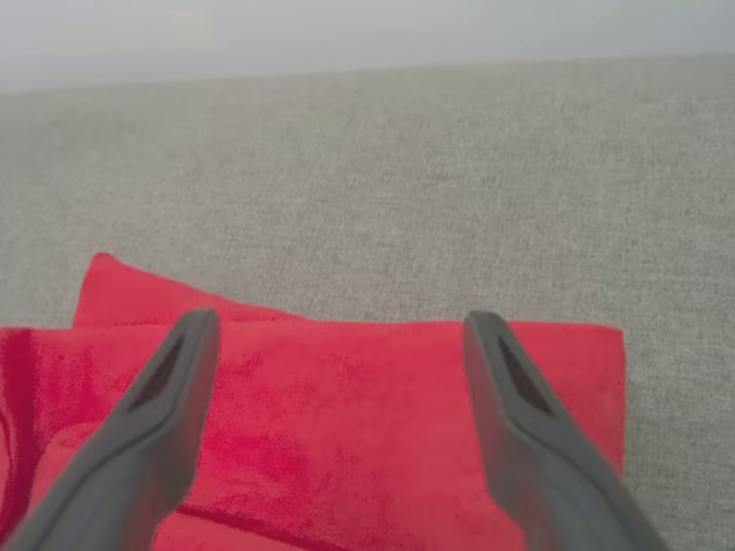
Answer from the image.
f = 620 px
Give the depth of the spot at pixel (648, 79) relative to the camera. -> 12.6in
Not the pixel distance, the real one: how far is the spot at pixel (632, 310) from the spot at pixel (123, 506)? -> 7.9in
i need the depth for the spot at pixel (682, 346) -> 8.5in
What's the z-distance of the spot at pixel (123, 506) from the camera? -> 2.7in
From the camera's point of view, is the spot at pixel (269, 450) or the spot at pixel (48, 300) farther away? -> The spot at pixel (48, 300)
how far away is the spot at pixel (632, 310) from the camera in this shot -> 8.9in
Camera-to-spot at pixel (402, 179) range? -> 11.7in
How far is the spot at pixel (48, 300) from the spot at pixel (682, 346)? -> 10.8in
